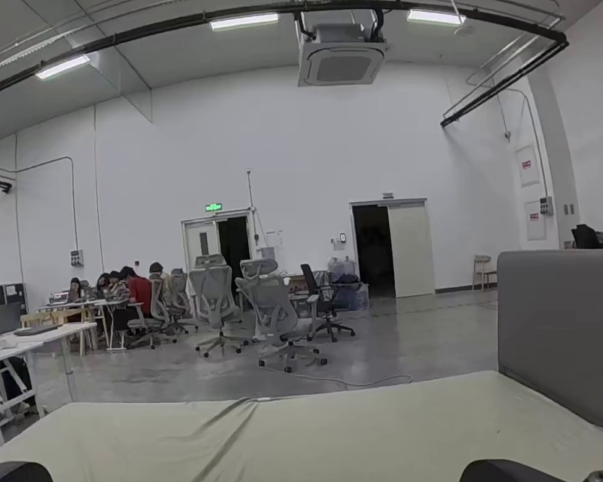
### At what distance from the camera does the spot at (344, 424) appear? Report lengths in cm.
104.7

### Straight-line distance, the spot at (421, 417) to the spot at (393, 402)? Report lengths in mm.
163

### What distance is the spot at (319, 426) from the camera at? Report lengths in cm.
104.1

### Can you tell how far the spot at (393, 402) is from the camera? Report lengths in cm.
118.8

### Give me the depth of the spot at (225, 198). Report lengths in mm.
7679

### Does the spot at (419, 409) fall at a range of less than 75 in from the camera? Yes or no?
yes

